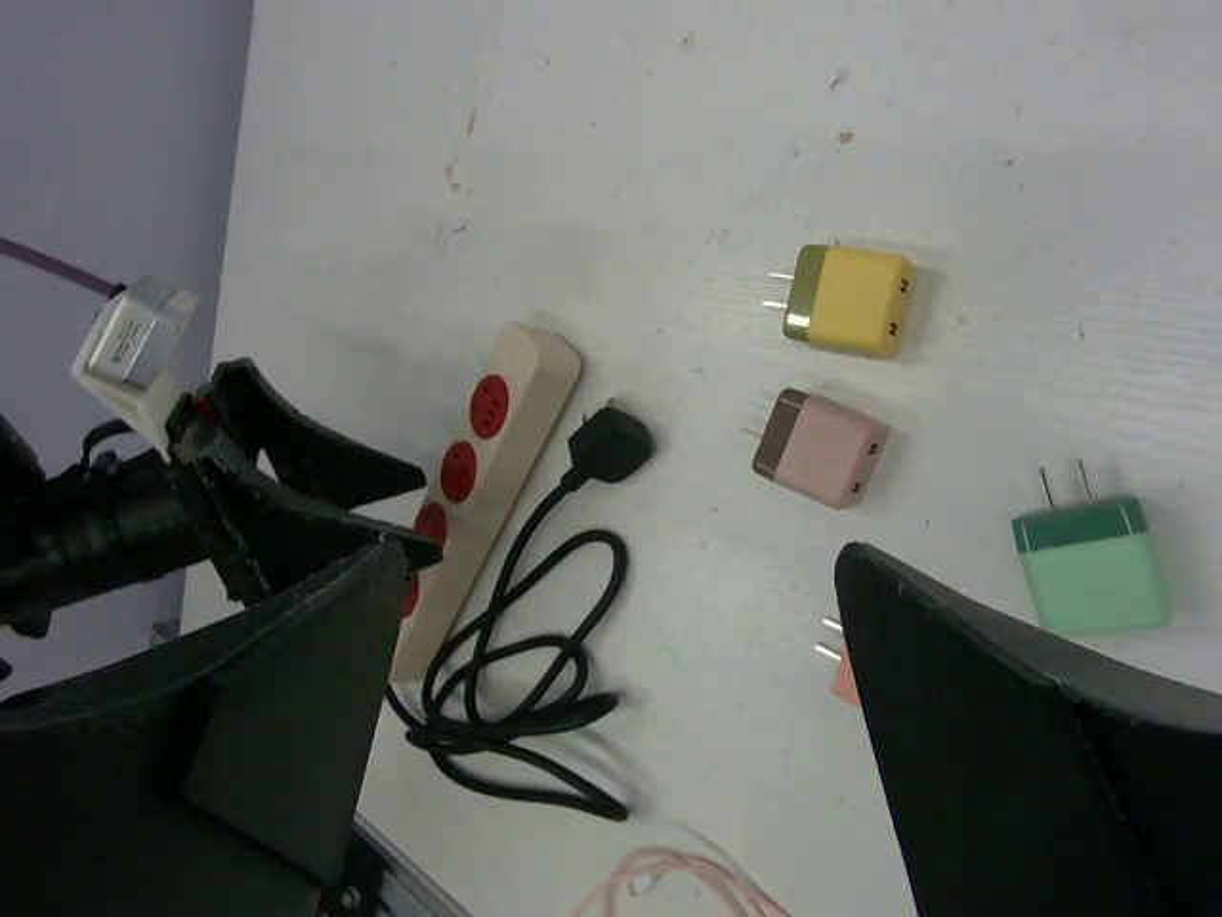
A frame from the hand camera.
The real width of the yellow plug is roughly 48mm.
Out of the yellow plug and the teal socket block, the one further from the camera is the yellow plug.
